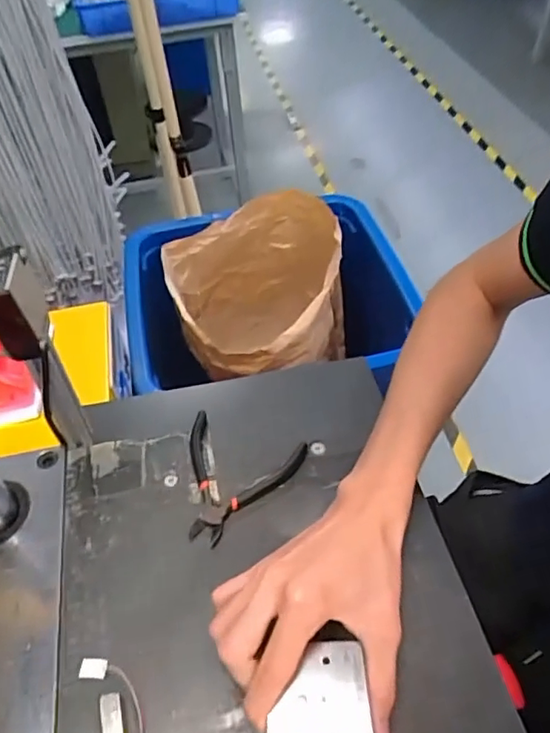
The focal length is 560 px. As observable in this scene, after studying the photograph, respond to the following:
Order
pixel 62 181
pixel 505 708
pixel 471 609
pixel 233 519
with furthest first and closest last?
pixel 62 181 > pixel 233 519 > pixel 471 609 > pixel 505 708

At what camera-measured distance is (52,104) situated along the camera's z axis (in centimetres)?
115.6

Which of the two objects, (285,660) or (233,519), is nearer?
(285,660)

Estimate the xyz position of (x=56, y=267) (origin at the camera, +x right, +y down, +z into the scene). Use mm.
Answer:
(-570, -256, 1469)

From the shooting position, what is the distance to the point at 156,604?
0.411 m

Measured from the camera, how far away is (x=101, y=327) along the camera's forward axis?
76.8cm

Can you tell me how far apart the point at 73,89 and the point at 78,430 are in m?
0.931

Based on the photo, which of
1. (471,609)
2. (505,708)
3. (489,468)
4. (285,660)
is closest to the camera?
(285,660)

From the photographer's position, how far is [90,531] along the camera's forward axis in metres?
0.450

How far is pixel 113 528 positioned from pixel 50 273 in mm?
1171

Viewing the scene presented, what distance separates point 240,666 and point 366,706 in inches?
3.06

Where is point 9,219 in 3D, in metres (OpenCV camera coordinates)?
(-0.617, -0.341, 1.313)

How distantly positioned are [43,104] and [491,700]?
1.234 m

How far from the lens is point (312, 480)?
0.478 meters

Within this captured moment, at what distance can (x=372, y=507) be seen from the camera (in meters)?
0.368

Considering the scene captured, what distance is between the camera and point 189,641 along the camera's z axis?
39.1 cm

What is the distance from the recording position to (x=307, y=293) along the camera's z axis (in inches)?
52.49

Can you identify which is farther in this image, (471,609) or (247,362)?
(247,362)

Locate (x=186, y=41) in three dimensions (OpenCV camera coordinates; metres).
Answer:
(-0.303, -1.105, 1.968)

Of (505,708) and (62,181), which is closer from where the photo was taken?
(505,708)

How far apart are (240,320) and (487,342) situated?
33.69 inches

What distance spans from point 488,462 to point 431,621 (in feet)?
1.267

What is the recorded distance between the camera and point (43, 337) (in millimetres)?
348
